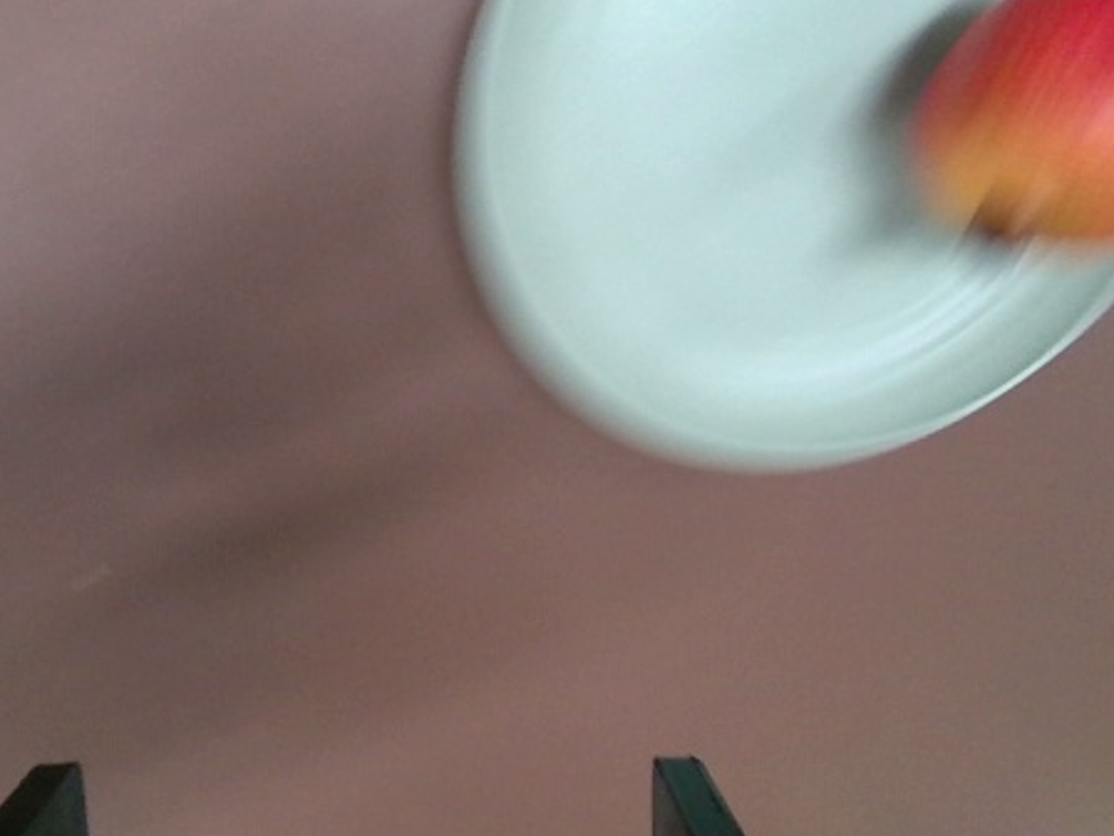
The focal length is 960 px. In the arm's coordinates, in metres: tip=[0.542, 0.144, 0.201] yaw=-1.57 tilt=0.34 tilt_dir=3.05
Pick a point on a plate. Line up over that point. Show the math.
Plate: pixel (723, 199)
Going straight down, the gripper lands at: (412, 347)
Error right in the image: about 0.102 m
Error up in the image: about 0.053 m
Image right, in the arm's axes = (cos(yaw), sin(yaw)) = (cos(-1.57), sin(-1.57)) = (0.001, -1.000)
Image up, in the arm's axes = (-sin(yaw), cos(yaw)) = (1.000, 0.001)
Move = error right * image right + error up * image up = 0.102 * (0.001, -1.000) + 0.053 * (1.000, 0.001) = (0.053, -0.102) m
Target = tip + move = (0.542, 0.144) + (0.053, -0.102) = (0.595, 0.042) m
Length of the move = sqrt(0.053^2 + (-0.102)^2) = 0.115 m
Lined up before the move (within 0.02 m)? 0.115 >= 0.02, so no
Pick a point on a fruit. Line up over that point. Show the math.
Fruit: pixel (1085, 100)
Going straight down, the gripper lands at: (412, 347)
Error right in the image: about 0.182 m
Error up in the image: about 0.090 m
Image right, in the arm's axes = (cos(yaw), sin(yaw)) = (cos(-1.57), sin(-1.57)) = (0.001, -1.000)
Image up, in the arm's axes = (-sin(yaw), cos(yaw)) = (1.000, 0.001)
Move = error right * image right + error up * image up = 0.182 * (0.001, -1.000) + 0.090 * (1.000, 0.001) = (0.090, -0.182) m
Target = tip + move = (0.542, 0.144) + (0.090, -0.182) = (0.632, -0.038) m
Length of the move = sqrt(0.090^2 + (-0.182)^2) = 0.203 m
Lined up before the move (within 0.02 m)? 0.203 >= 0.02, so no
